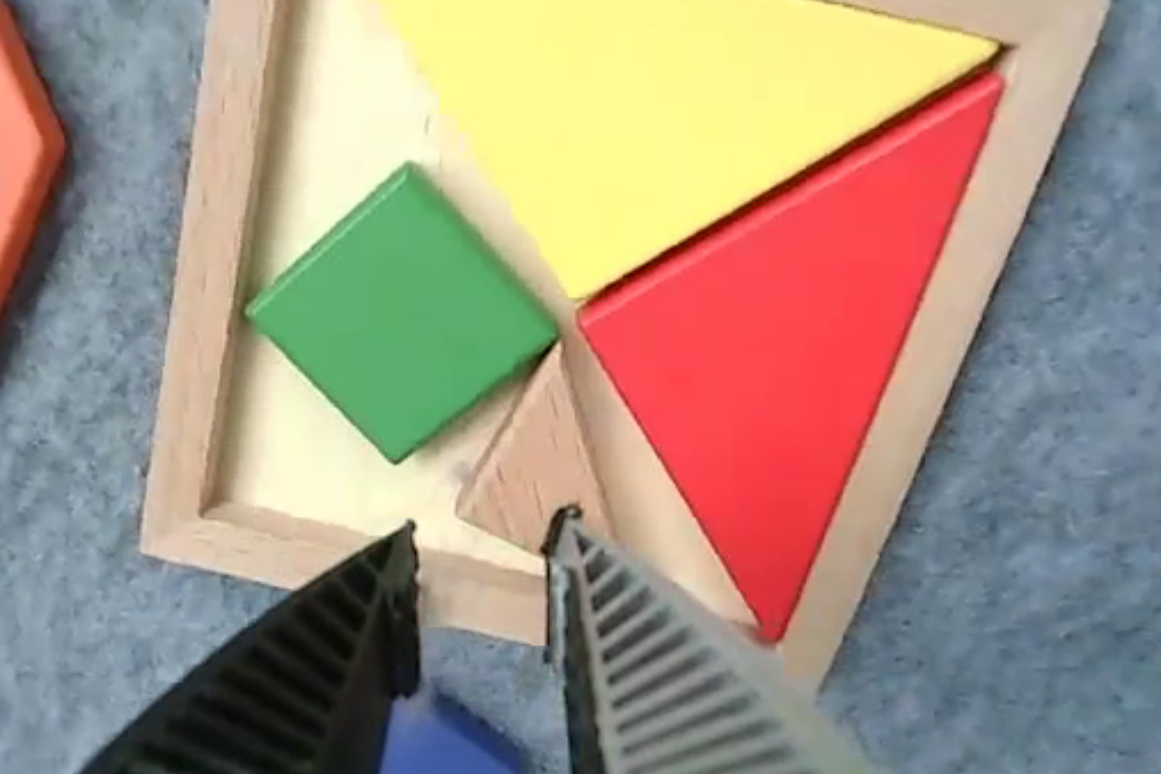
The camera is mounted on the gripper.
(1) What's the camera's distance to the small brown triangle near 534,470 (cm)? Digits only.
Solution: 16.0
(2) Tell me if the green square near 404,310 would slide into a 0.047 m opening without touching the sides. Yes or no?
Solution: yes
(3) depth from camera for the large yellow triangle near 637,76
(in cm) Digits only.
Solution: 14.7
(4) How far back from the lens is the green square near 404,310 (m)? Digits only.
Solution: 0.160
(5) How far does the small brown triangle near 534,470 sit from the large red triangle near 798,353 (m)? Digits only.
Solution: 0.044
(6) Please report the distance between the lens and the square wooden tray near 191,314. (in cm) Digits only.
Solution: 16.6
